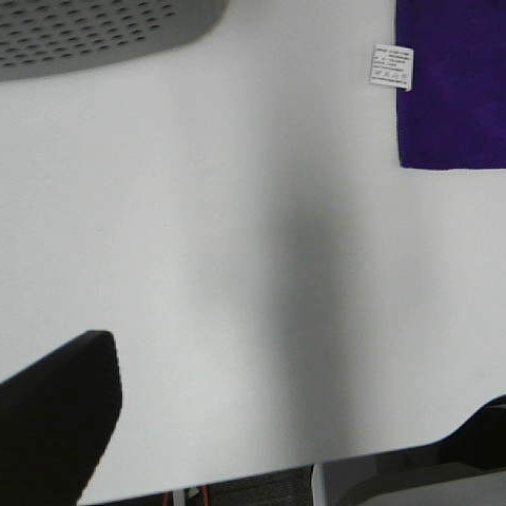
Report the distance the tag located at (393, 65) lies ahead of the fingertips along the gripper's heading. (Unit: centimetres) Ignoring sideways offset, the tag located at (393, 65) is ahead of the fingertips along the gripper's axis by 26.5 centimetres.
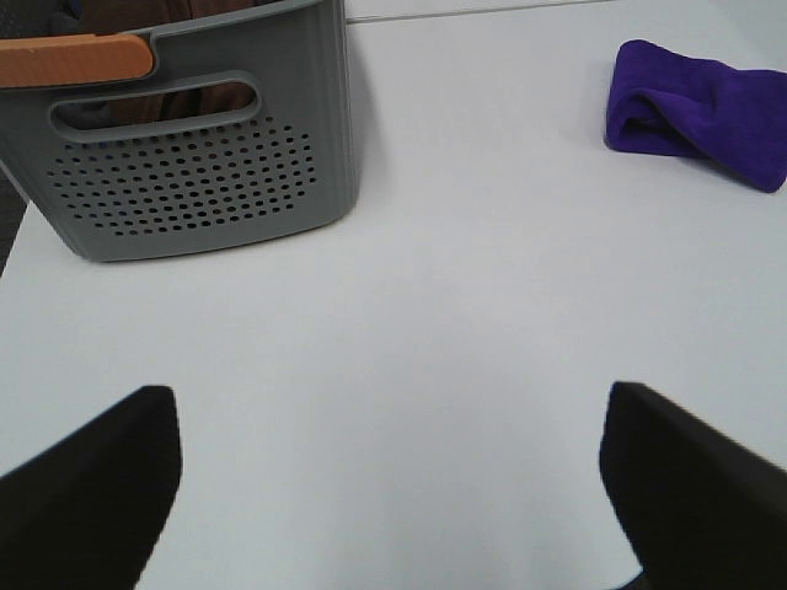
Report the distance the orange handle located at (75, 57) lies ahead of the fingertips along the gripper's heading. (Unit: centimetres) Ignoring sideways offset, the orange handle located at (75, 57) is ahead of the fingertips along the gripper's axis by 23.7 centimetres.
